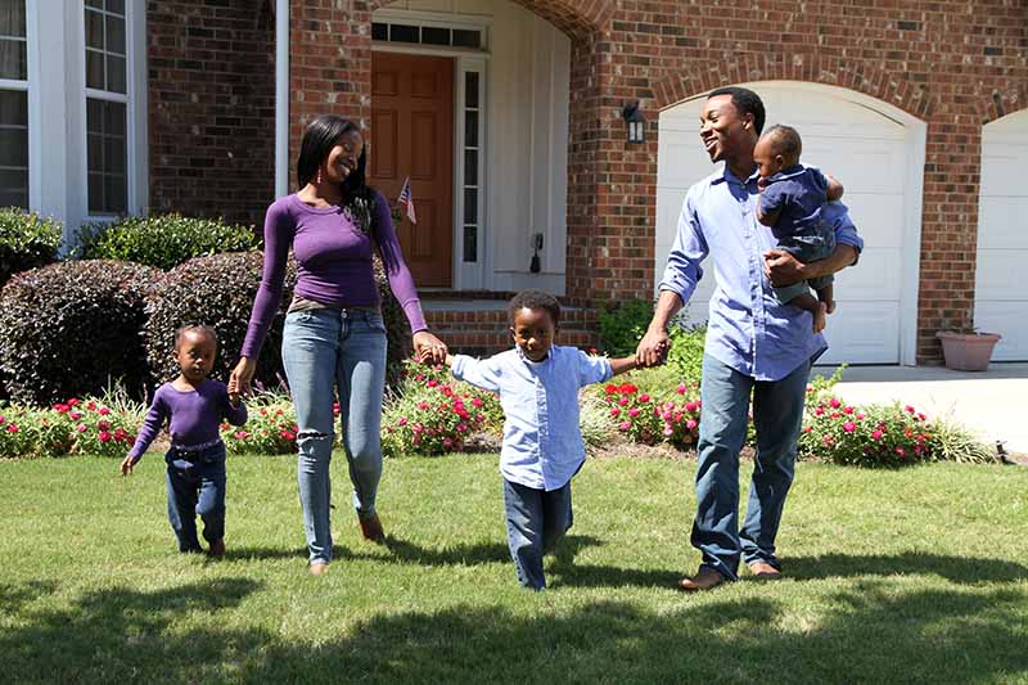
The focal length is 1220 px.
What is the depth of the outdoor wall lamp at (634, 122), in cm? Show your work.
Opposite edges: (629, 102), (639, 144)
Actual size ~ 38.7 cm
Size in pixels = sqrt((639 - 629)**2 + (144 - 102)**2) = 43 px
Distance from the camera = focal length * actual size / size in pixels = 1220 * 38.7 / 43 = 1098.0 cm
